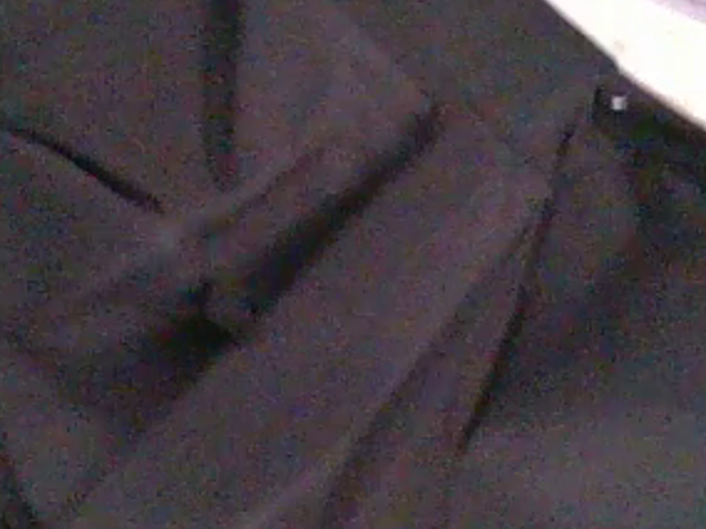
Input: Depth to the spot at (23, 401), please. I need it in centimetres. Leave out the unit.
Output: 21.8
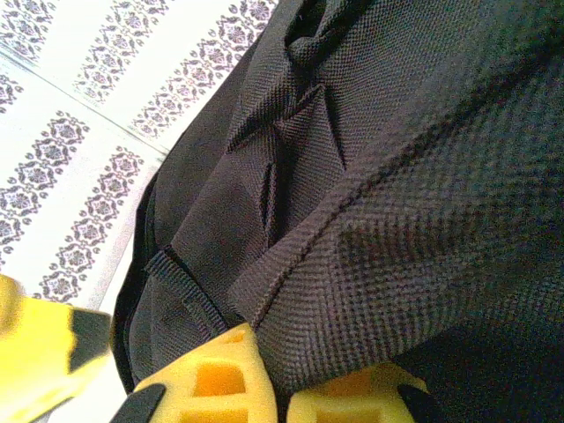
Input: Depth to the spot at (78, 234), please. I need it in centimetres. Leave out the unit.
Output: 70.0
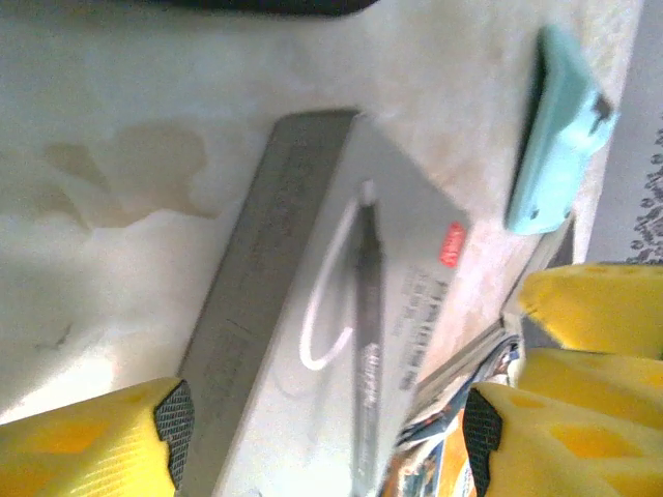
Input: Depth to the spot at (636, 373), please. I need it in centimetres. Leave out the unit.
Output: 8.9
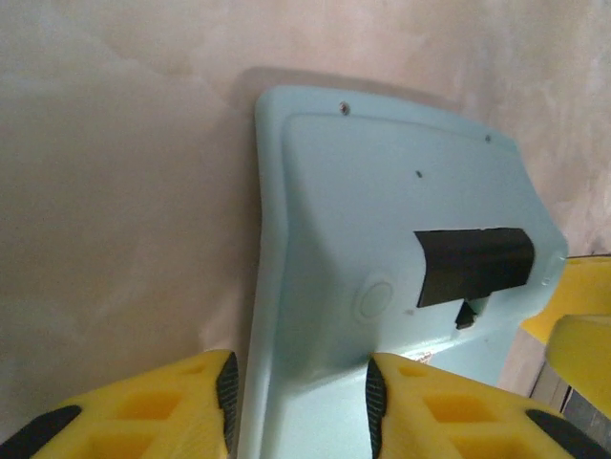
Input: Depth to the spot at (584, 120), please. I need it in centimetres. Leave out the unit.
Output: 20.5
